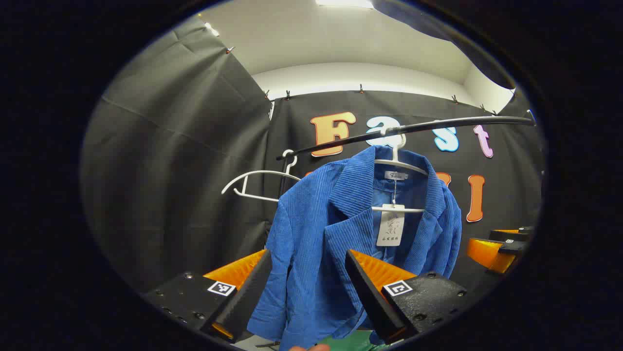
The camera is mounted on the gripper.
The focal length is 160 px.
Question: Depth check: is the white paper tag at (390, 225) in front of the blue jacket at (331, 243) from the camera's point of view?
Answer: no

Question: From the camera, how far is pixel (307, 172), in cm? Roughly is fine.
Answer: roughly 83 cm

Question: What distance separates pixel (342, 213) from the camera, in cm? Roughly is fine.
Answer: roughly 22 cm

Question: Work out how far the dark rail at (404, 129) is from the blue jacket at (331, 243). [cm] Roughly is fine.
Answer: roughly 27 cm

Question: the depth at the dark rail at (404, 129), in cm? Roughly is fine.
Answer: roughly 26 cm

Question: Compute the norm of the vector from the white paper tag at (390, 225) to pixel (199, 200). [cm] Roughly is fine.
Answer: roughly 64 cm

